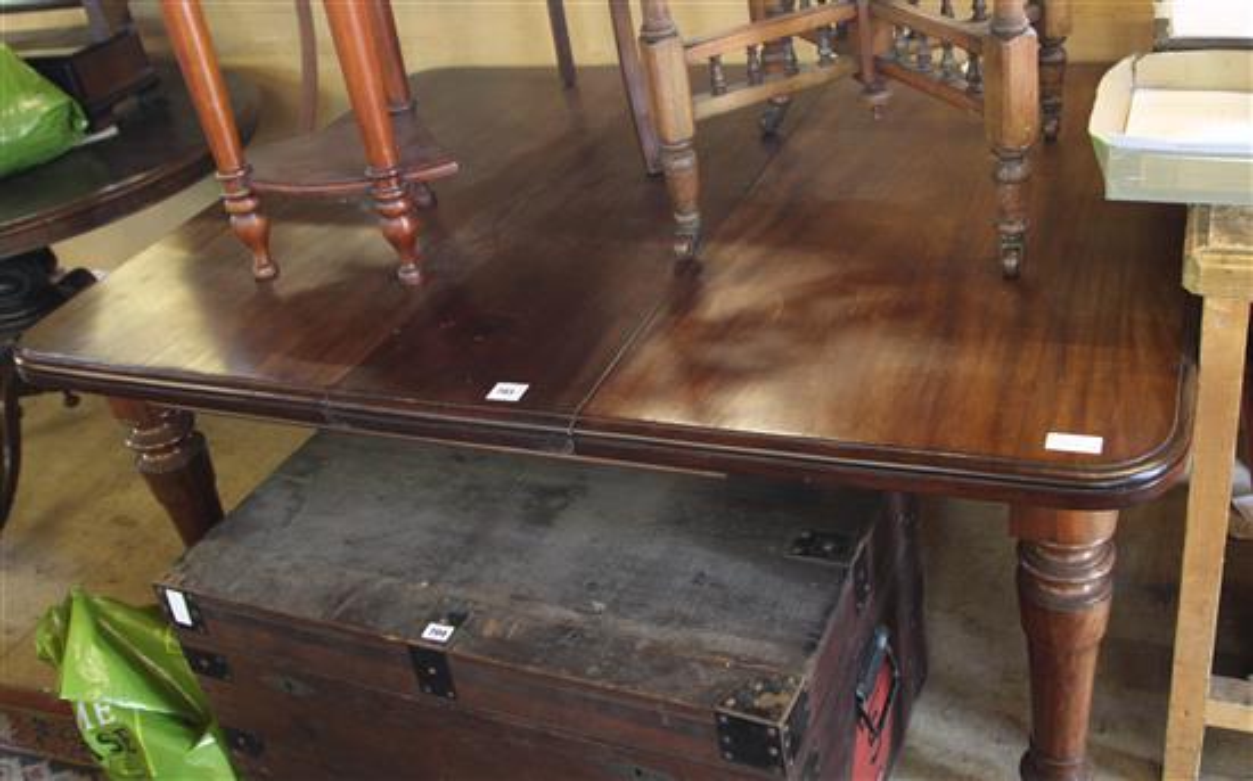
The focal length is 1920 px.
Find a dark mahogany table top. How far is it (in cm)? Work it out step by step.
Pixel: (711, 351)
Edge pixels: (55, 315), (1185, 315)
Span in the image = 1185 - 55 = 1130 px
Actual span: about 138.2 cm
Depth = focal length * actual span / span in the image = 1920 * 138.2 / 1130 = 234.8 cm
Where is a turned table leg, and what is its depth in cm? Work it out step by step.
Pixel: (172, 463)
Edge pixels: (130, 399), (208, 529)
Span in the image = sqrt((208 - 130)^2 + (529 - 399)^2) = 152 px
Actual span: about 20.9 cm
Depth = focal length * actual span / span in the image = 1920 * 20.9 / 152 = 264.0 cm
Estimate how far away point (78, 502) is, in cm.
351.3
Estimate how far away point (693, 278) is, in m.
2.391
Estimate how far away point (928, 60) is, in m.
2.414
